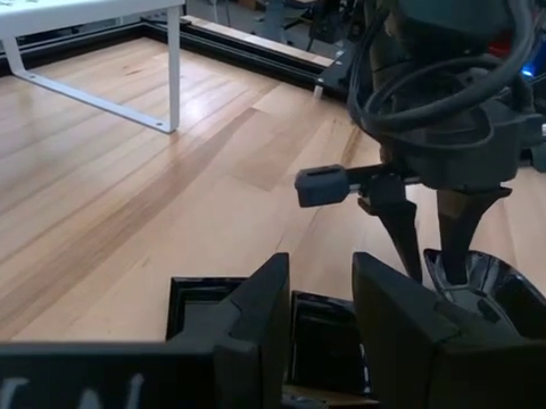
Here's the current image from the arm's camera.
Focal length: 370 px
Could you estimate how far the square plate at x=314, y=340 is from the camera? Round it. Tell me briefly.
9 in or so.

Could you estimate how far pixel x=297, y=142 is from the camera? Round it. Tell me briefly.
17 in or so.

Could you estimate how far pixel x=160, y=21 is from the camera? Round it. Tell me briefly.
25 in or so.

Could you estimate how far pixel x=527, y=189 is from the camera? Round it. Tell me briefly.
17 in or so.

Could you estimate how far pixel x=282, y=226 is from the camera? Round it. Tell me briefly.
12 in or so.

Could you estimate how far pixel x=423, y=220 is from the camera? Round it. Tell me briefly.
14 in or so.

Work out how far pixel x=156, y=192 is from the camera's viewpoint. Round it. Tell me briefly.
12 in from the camera.

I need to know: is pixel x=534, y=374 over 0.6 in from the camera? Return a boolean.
true

